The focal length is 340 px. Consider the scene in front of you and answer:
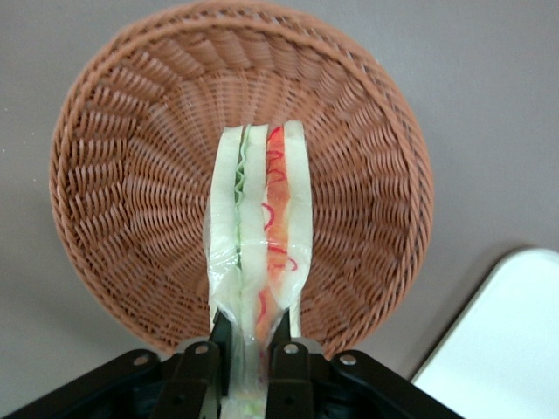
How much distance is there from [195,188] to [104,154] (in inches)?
3.06

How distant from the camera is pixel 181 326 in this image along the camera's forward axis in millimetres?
312

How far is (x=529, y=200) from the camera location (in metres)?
0.29

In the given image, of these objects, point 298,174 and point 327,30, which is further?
point 327,30

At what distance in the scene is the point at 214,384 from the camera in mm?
102

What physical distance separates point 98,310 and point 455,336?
1.208 feet

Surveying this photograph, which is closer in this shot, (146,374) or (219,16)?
(146,374)

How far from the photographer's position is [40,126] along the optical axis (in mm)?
305

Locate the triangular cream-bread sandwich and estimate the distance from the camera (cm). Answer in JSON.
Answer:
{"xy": [258, 253], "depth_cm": 14.0}

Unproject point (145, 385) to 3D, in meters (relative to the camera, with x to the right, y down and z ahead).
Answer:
(-0.042, 0.053, 0.104)

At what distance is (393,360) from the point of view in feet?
1.15

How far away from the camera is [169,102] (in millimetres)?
277

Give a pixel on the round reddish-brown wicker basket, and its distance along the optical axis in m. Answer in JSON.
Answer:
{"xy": [114, 175], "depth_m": 0.295}

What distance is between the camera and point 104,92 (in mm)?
245

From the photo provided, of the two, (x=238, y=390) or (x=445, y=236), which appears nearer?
(x=238, y=390)

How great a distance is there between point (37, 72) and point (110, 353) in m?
0.29

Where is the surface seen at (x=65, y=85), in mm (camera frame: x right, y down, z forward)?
(-187, -112, 292)

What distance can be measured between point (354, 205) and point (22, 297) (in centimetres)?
36.2

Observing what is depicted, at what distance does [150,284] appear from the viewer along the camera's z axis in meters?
0.32
